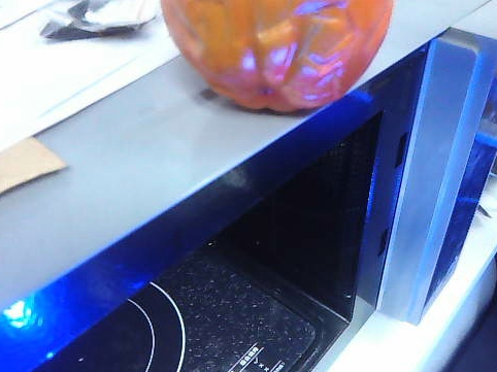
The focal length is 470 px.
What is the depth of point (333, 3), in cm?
12.9
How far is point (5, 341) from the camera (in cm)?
10.5
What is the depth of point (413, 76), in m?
0.246
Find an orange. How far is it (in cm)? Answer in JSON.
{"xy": [275, 24], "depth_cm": 12.9}
